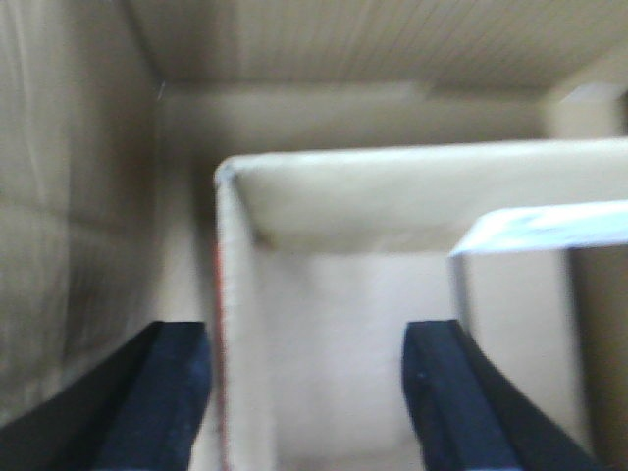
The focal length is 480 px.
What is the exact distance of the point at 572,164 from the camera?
0.530 ft

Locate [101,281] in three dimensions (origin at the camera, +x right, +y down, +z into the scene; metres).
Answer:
(-0.071, 0.024, 0.174)

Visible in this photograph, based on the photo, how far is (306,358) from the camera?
0.876ft

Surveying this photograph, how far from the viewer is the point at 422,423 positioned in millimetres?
88

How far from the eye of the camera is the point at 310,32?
231mm

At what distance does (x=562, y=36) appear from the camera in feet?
0.816

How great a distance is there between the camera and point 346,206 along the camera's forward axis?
18.2cm

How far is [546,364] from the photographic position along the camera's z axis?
284 mm

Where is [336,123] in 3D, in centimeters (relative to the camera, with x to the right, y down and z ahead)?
(2.0, -5.4, 28.7)

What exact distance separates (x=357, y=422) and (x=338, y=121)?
0.170 metres

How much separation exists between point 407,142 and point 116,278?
0.183m

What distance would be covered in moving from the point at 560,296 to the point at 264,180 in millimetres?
226

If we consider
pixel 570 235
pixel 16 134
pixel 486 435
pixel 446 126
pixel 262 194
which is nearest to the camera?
pixel 486 435

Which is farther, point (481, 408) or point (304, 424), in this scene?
point (304, 424)

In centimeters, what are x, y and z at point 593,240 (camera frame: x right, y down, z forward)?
(15.2, 1.4, 25.5)

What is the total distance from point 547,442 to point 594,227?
0.591ft

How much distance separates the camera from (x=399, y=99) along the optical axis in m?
0.295

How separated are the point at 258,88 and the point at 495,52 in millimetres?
130

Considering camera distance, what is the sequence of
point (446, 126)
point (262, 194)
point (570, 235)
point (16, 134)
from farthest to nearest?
1. point (446, 126)
2. point (570, 235)
3. point (262, 194)
4. point (16, 134)

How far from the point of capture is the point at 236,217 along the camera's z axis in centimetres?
14.8

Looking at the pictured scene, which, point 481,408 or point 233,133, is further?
point 233,133

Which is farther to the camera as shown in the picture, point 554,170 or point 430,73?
point 430,73

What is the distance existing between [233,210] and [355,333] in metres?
0.152
